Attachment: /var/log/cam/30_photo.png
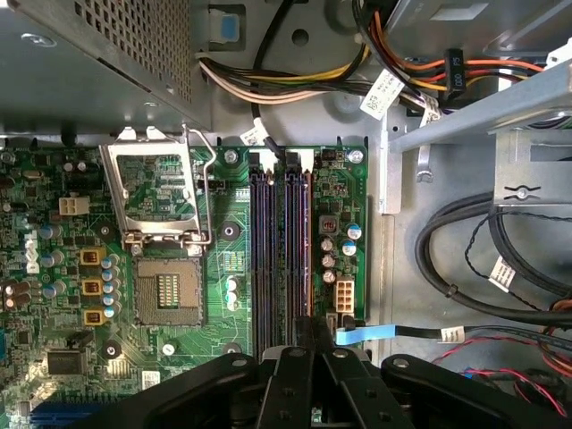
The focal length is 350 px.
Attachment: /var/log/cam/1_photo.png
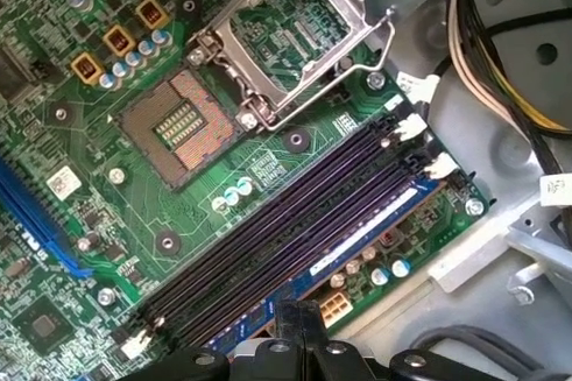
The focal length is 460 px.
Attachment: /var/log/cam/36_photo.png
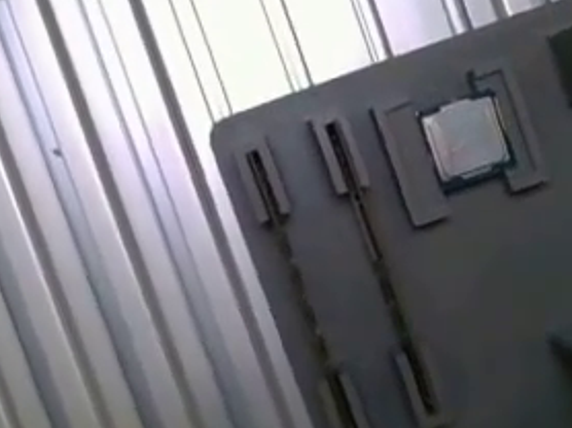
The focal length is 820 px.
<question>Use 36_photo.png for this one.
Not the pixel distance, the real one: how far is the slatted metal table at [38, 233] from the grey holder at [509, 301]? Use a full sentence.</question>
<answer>In the real scene, the slatted metal table at [38, 233] and the grey holder at [509, 301] are separated by 21.8 cm, point to point.</answer>
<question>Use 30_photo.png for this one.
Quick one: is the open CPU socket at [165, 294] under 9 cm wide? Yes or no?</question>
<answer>Yes</answer>
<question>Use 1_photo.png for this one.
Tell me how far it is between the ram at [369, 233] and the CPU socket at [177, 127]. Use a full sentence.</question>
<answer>From the ram at [369, 233] to the CPU socket at [177, 127] it is 9.5 cm.</answer>
